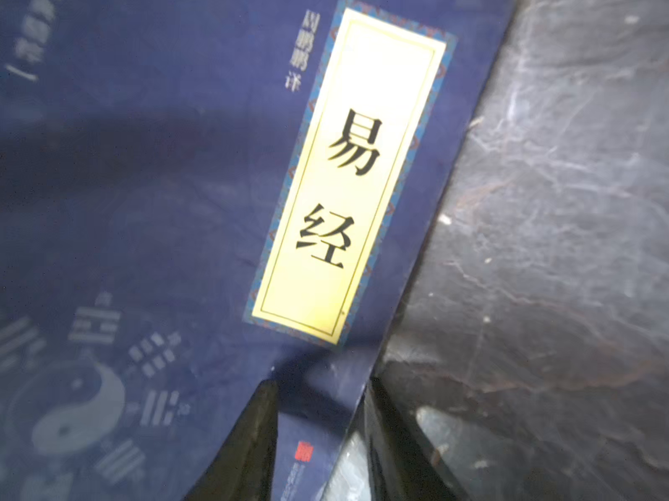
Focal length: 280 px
**Quick one: lateral offset from the jaws to the yellow title label at pixel (348, 187)?**
right 0.9 cm

**Along the approach direction, how far must the gripper still advance to reach the yellow title label at pixel (348, 187)?**
1.9 cm

**How far above or below the gripper's pointing line is the yellow title label at pixel (348, 187) in the wrist camera image?**
up 6.3 cm

